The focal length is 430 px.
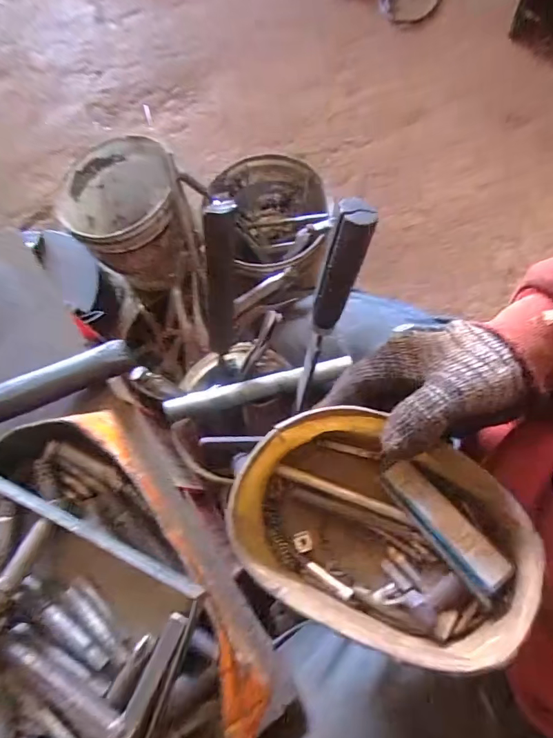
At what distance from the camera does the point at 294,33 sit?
974 mm

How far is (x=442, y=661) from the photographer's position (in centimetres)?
24.6

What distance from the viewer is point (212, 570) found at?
14.66 inches

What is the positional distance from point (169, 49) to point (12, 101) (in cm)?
35.0

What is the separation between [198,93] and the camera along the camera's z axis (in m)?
0.905

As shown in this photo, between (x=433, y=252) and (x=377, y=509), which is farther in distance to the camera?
(x=433, y=252)

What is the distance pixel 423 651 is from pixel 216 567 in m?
0.184

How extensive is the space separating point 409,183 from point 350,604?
75.1cm

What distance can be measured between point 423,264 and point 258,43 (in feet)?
2.129

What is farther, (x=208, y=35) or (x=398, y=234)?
(x=208, y=35)

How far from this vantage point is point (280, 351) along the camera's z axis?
57.8cm

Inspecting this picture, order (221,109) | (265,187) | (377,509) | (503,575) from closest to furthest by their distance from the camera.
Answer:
1. (503,575)
2. (377,509)
3. (265,187)
4. (221,109)

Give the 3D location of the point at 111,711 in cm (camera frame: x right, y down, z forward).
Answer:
(-9.2, 19.1, 24.1)

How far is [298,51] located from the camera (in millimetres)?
983

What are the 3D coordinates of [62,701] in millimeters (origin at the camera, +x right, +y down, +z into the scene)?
(-119, 185, 240)

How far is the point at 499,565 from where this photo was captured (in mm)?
272

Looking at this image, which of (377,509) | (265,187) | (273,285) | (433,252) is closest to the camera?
(377,509)

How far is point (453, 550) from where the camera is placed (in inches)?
11.10

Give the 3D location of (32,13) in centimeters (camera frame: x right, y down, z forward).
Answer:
(-54.8, -79.8, 96.8)

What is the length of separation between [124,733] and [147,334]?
53.5 cm

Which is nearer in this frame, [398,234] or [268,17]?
[398,234]

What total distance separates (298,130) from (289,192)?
0.233 meters

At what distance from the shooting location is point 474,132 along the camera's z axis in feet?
2.782
